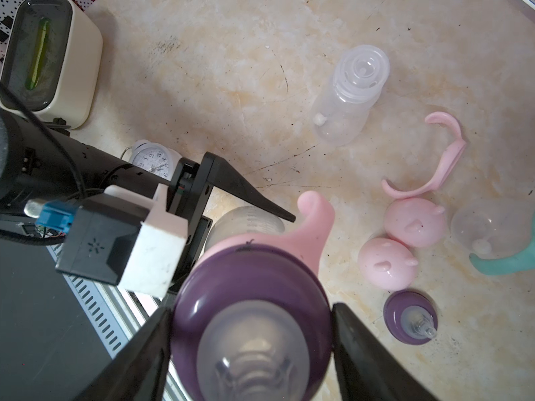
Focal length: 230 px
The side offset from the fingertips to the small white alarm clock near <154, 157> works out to 6.1 inches left.
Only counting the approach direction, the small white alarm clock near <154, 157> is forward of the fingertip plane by 11.1 inches.
